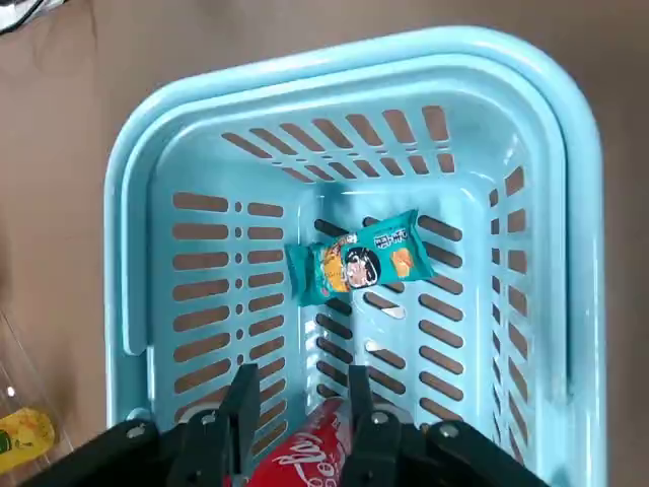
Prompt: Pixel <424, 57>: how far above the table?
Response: roughly 7.1 inches

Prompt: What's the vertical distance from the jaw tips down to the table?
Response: roughly 7.8 inches

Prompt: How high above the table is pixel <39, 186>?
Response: roughly 0.0 inches

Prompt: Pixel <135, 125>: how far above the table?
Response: roughly 7.2 inches

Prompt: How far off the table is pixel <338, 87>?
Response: roughly 6.9 inches

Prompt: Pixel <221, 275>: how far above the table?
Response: roughly 4.2 inches

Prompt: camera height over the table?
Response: roughly 13.4 inches

